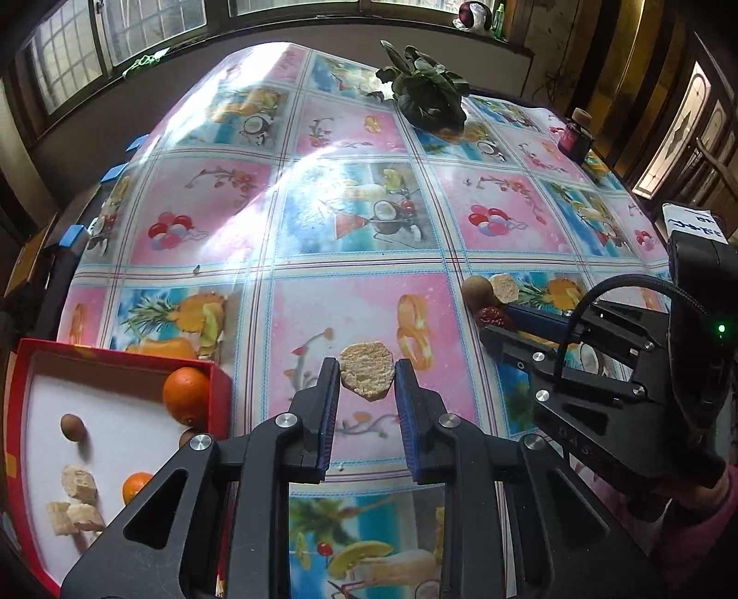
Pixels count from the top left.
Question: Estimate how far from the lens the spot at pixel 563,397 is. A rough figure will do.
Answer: 11 cm

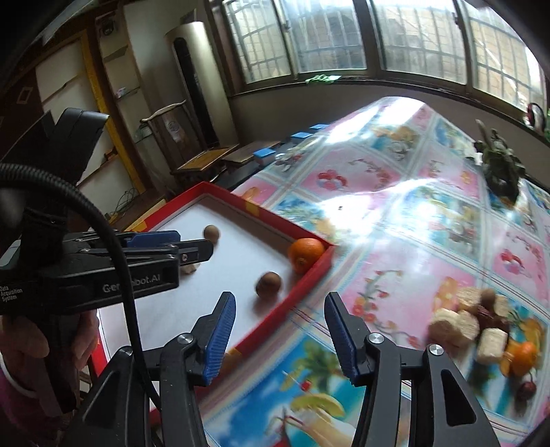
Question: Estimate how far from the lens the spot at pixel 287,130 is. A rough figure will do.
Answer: 153 cm

